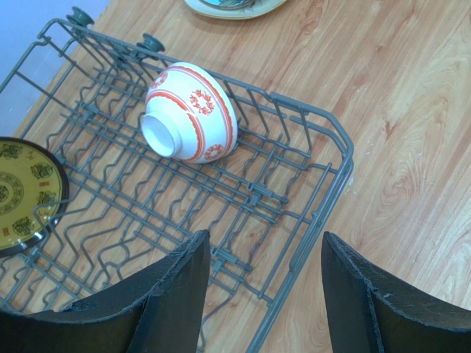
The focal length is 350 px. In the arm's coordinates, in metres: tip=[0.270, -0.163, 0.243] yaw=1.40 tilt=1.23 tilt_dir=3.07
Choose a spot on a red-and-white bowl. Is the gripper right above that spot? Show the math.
Red-and-white bowl: pixel (192, 110)
Where the gripper would land: (327, 291)
Error right in the picture ~ -0.110 m
Error up in the picture ~ 0.164 m
Picture right, in the arm's axes = (cos(yaw), sin(yaw)) = (cos(1.40), sin(1.40)) = (0.170, 0.985)
Picture up, in the arm's axes = (-sin(yaw), cos(yaw)) = (-0.985, 0.170)
Move = error right * picture right + error up * picture up = -0.110 * (0.170, 0.985) + 0.164 * (-0.985, 0.170) = (-0.180, -0.080) m
Goal = tip + move = (0.270, -0.163) + (-0.180, -0.080) = (0.090, -0.243) m
Distance to move = sqrt((-0.180)**2 + (-0.080)**2) = 0.197 m
Lined up (within 0.02 m)? 0.197 >= 0.02, so no
